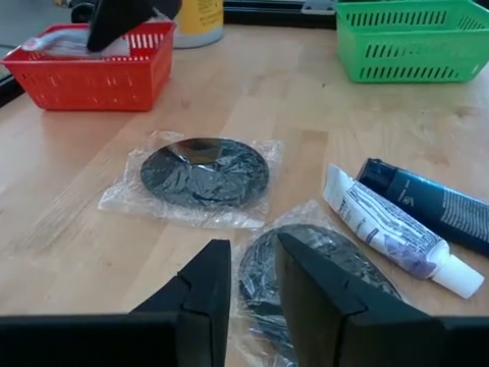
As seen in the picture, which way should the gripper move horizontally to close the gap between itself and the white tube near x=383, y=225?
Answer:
right
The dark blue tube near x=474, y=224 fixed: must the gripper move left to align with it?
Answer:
no
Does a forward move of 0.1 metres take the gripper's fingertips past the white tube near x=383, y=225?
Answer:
yes
